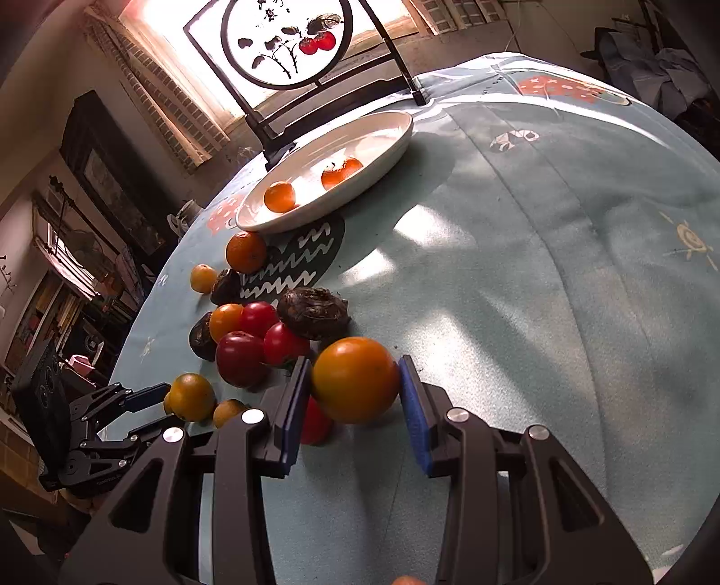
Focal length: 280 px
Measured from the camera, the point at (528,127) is 7.5 inches away.
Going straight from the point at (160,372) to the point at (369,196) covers 12.8 inches.
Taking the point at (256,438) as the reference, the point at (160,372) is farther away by 8.1 inches.
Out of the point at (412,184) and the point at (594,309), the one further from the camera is the point at (412,184).
